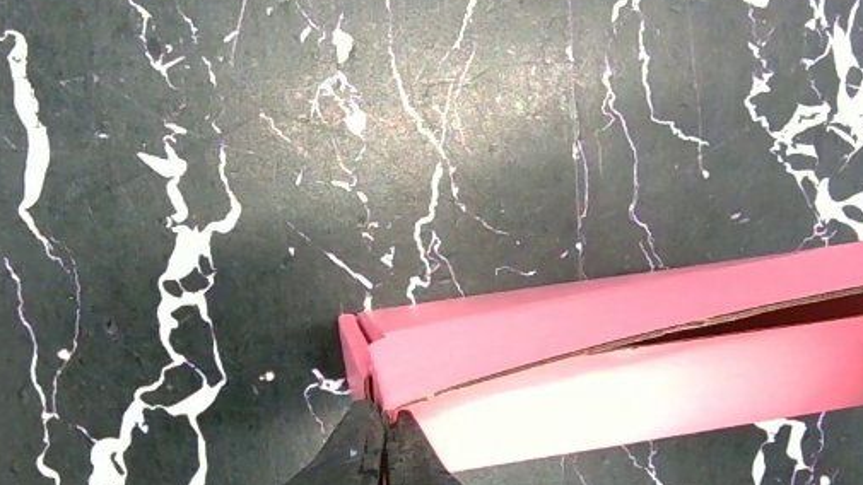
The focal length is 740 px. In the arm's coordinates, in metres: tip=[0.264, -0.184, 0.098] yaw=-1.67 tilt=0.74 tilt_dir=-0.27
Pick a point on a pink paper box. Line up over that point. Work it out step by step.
Pink paper box: pixel (607, 362)
Going straight down, the gripper lands at: (345, 354)
Gap right in the picture: about 0.046 m
Gap up in the picture: about 0.012 m
Picture right, in the arm's axes = (cos(yaw), sin(yaw)) = (cos(-1.67), sin(-1.67)) = (-0.099, -0.995)
Picture up, in the arm's axes = (-sin(yaw), cos(yaw)) = (0.995, -0.099)
Move = gap right * picture right + gap up * picture up = 0.046 * (-0.099, -0.995) + 0.012 * (0.995, -0.099) = (0.007, -0.047) m
Goal = tip + move = (0.264, -0.184) + (0.007, -0.047) = (0.271, -0.231) m
Length of the move = sqrt(0.007^2 + (-0.047)^2) = 0.048 m
Already lined up (within 0.02 m)? 0.048 >= 0.02, so no
